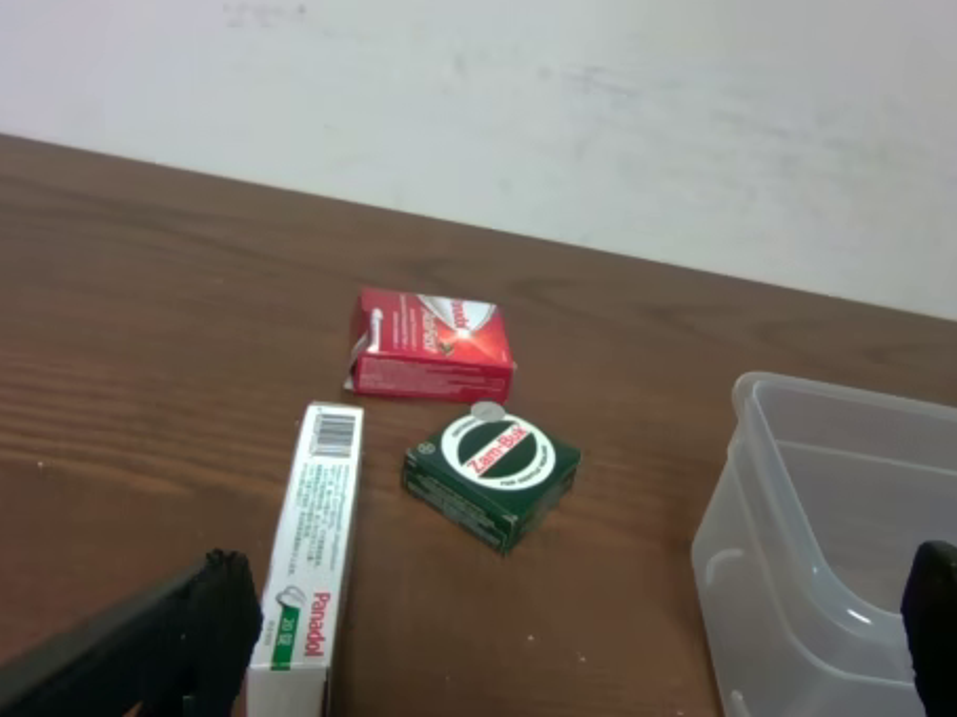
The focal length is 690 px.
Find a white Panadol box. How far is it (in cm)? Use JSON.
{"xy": [310, 560], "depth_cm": 22.5}
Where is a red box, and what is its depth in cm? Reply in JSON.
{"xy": [430, 341], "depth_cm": 38.5}
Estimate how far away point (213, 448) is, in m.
0.32
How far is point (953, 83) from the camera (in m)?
0.56
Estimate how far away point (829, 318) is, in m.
0.62
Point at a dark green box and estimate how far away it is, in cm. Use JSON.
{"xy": [491, 472], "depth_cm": 31.9}
